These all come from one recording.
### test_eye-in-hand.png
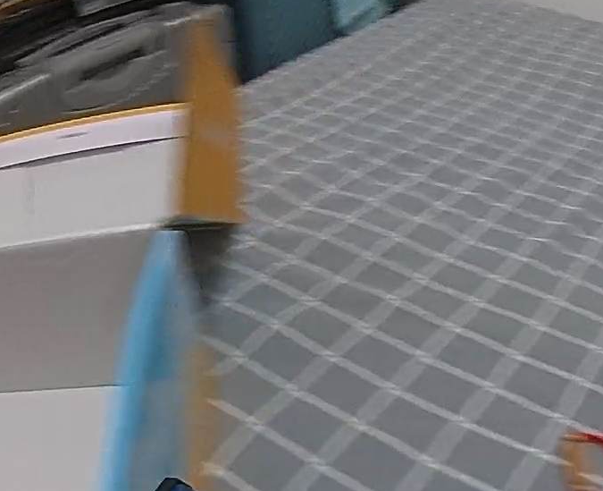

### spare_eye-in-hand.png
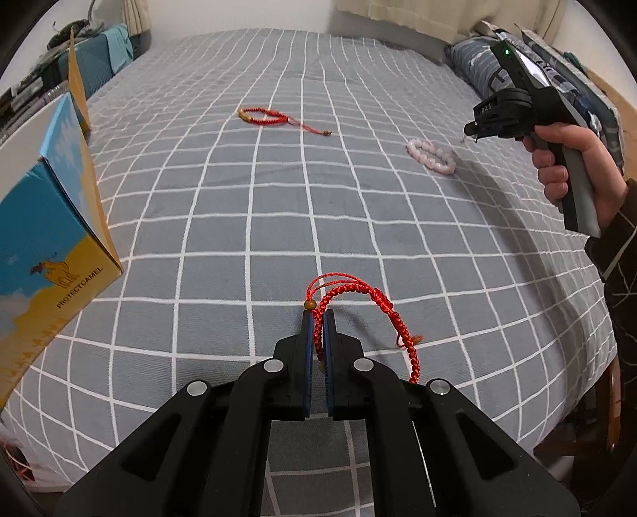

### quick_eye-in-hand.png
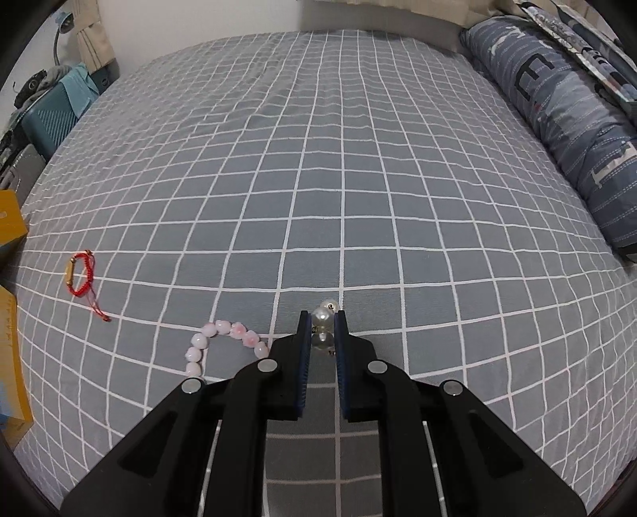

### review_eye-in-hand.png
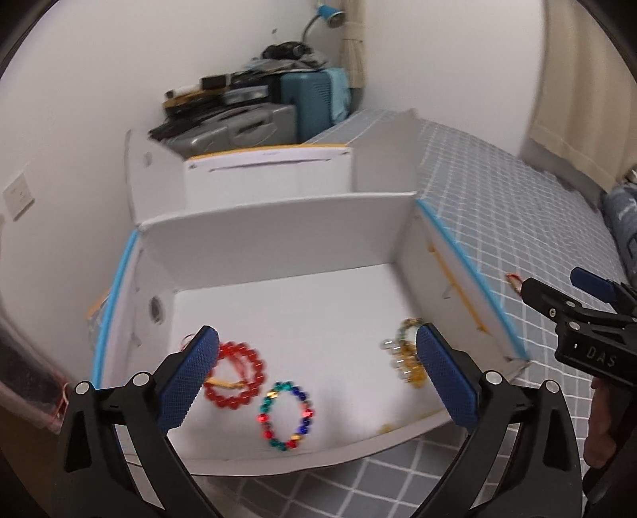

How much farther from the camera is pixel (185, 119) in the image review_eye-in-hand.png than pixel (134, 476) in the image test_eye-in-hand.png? 13.0 in
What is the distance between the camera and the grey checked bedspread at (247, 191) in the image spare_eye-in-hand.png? 8.0 in
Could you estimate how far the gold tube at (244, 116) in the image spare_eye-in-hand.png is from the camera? 10.8 in
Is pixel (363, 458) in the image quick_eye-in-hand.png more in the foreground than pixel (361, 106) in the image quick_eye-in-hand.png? yes
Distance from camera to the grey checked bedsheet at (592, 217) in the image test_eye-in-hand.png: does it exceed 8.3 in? yes
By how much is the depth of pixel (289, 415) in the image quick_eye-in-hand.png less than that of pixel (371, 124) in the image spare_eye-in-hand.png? 10.2 in
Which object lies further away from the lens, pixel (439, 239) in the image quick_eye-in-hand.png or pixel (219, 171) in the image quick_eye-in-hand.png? pixel (219, 171) in the image quick_eye-in-hand.png
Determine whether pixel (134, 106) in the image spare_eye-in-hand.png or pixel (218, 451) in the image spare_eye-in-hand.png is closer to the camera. pixel (218, 451) in the image spare_eye-in-hand.png
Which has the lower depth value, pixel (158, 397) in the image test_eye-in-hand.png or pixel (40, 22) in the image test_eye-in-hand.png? pixel (158, 397) in the image test_eye-in-hand.png
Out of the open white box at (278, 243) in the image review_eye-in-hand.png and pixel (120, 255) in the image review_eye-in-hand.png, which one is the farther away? pixel (120, 255) in the image review_eye-in-hand.png
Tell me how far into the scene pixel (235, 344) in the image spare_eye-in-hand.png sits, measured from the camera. 5.3 in
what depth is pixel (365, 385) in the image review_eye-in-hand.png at 9.3 in
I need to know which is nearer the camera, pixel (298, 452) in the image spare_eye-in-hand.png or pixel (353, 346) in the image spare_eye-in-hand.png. pixel (353, 346) in the image spare_eye-in-hand.png
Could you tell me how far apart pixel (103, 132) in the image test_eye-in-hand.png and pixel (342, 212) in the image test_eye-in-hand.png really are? 9.9 in
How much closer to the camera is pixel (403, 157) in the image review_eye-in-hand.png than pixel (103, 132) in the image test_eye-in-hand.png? 8.4 in
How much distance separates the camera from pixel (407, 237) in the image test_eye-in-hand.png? 18.9 in
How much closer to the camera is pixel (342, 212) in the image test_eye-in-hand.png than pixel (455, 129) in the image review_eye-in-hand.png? 14.1 in
